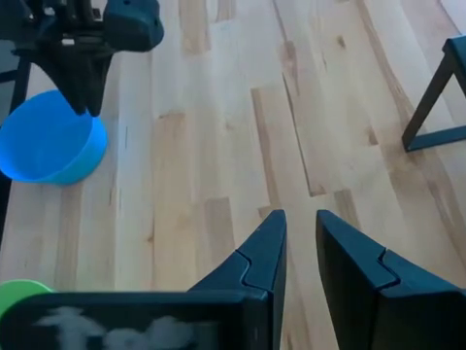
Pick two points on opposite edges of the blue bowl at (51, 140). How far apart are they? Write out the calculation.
Real span ≈ 12.0 cm
Opposite edges: (8, 117), (90, 172)
Apparent span = √((90 − 8)² + (172 − 117)²) = 99 px
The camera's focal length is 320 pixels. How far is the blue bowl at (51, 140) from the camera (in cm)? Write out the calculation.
Distance from the camera = focal length × real span ÷ apparent span = 320 × 12.0 ÷ 99 = 38.8 cm
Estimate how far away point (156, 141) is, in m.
0.390
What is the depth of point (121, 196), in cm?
36.8
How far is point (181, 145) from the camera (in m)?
0.383
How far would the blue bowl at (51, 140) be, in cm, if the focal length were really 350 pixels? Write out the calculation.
Distance from the camera = focal length × real span ÷ apparent span = 350 × 12.0 ÷ 99 = 42.4 cm
